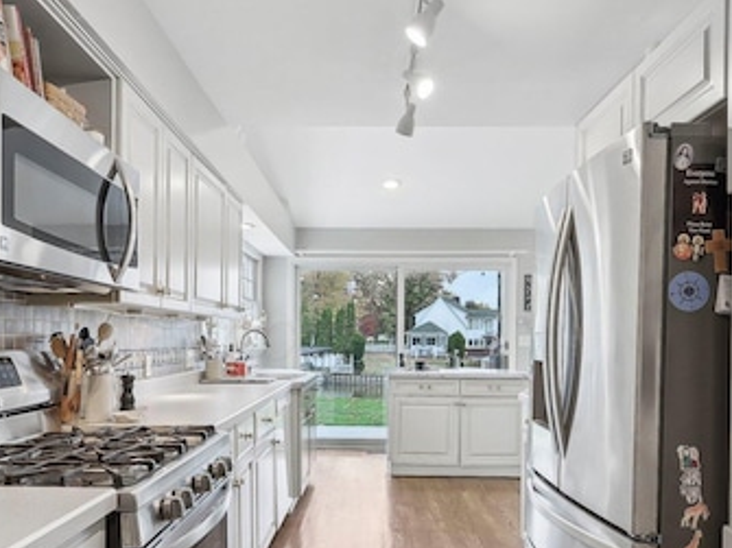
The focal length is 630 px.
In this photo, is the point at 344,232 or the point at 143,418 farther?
the point at 344,232

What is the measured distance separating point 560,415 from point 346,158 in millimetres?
3312

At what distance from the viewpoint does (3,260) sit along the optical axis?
4.20 ft

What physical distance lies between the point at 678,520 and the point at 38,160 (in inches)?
69.4

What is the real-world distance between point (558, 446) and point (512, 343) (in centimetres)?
456

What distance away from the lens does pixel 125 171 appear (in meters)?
1.97

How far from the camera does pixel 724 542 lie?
1.45 metres

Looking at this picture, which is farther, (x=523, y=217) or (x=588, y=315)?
(x=523, y=217)

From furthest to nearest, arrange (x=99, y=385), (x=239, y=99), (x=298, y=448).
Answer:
(x=298, y=448) → (x=239, y=99) → (x=99, y=385)

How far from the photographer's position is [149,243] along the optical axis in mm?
2299

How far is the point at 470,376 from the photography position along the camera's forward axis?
522 centimetres

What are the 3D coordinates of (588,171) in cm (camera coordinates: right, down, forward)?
(65, -29, 187)

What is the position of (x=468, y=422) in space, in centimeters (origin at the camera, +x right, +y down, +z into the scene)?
(86, 126, 514)

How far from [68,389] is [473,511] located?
2.92 m

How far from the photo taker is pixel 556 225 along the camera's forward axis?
2089 mm

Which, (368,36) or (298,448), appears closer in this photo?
(368,36)

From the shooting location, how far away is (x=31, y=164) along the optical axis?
4.69ft

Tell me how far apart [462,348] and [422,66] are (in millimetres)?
3914

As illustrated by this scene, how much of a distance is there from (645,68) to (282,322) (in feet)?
16.5

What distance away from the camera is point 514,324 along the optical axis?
6474 mm

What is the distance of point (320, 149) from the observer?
186 inches

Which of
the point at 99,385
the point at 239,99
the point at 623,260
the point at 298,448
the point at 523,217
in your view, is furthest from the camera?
the point at 523,217

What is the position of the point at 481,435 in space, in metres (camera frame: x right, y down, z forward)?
(0.96, 1.36, 5.12)
